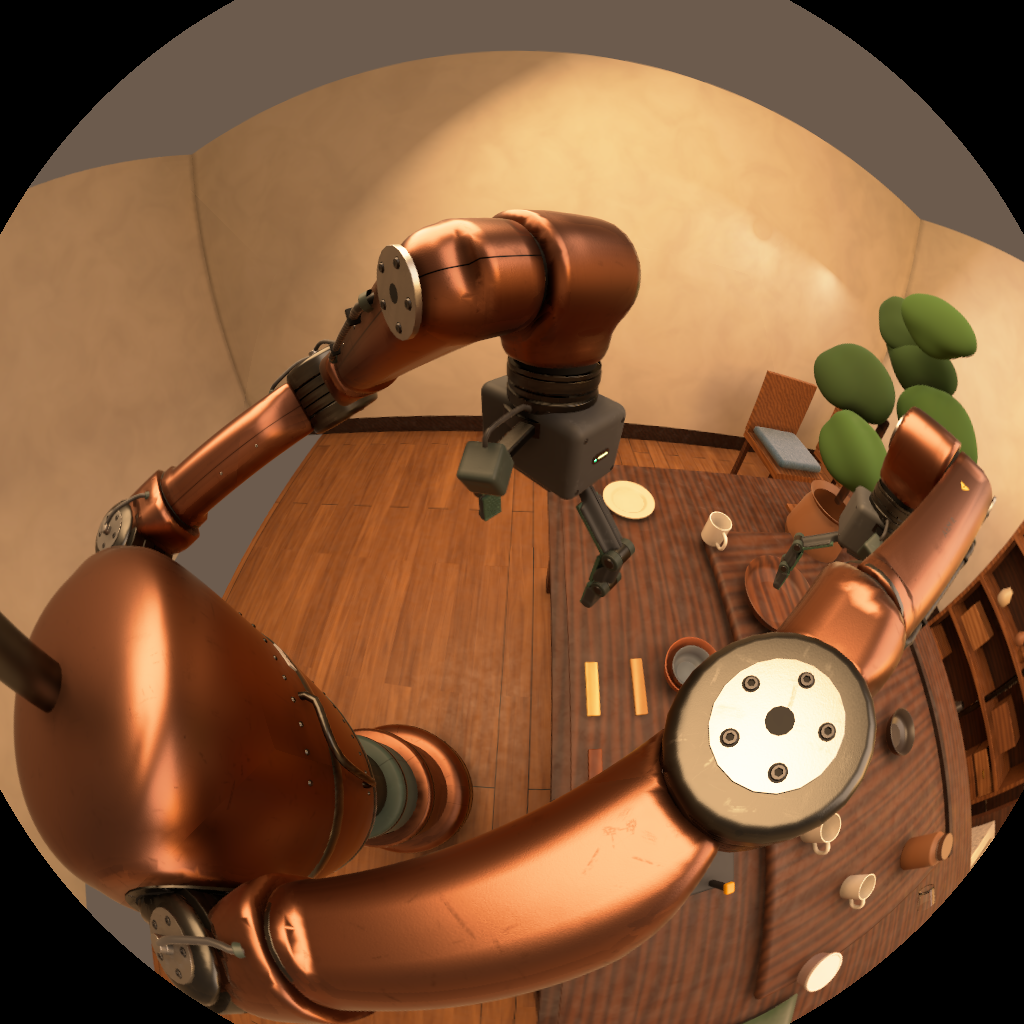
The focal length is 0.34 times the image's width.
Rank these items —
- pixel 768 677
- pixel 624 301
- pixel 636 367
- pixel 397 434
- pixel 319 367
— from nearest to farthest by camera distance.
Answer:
pixel 768 677 → pixel 624 301 → pixel 319 367 → pixel 636 367 → pixel 397 434

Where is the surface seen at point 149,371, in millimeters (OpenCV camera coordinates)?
(-2477, -960, 1327)

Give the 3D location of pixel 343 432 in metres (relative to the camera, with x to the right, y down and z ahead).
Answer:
(-1.466, -0.692, 2.763)

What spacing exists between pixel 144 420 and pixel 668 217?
3647mm

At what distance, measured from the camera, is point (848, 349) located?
63.7 centimetres

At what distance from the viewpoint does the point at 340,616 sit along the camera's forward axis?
159.1 cm

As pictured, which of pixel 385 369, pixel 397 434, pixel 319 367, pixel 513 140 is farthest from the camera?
pixel 397 434

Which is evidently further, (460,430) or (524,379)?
(460,430)

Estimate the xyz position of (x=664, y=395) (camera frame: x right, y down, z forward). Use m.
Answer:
(1.158, -0.885, 2.395)

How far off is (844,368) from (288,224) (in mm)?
3061

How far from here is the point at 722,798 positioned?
3.17 inches

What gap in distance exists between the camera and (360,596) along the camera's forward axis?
168.1cm

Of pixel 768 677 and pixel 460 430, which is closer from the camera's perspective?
pixel 768 677

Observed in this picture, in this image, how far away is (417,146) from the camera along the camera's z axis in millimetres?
1202

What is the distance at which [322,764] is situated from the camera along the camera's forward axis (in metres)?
0.26

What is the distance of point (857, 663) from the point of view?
0.10m

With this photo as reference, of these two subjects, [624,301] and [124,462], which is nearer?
[624,301]

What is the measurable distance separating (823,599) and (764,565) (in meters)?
0.91

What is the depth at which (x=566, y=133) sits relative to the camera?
1139mm

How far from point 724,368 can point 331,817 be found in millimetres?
2985

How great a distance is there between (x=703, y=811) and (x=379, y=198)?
2.61 m

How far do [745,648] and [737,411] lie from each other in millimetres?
3010

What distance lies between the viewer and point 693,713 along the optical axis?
0.12 meters
